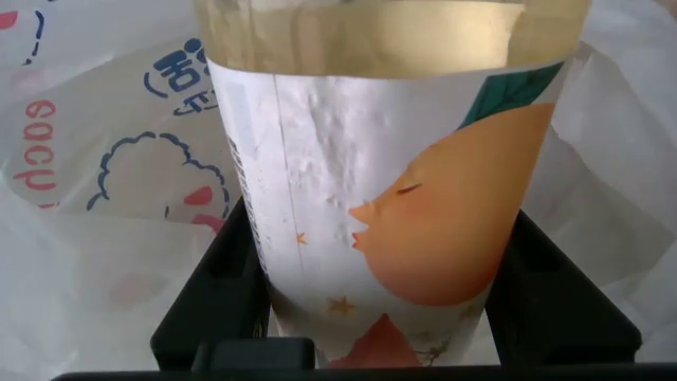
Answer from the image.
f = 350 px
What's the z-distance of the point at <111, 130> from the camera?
Approx. 0.182 m
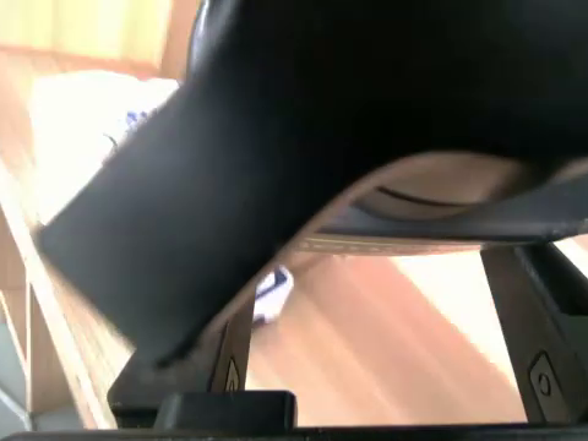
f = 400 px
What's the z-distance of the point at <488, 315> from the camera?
Approx. 0.518 m
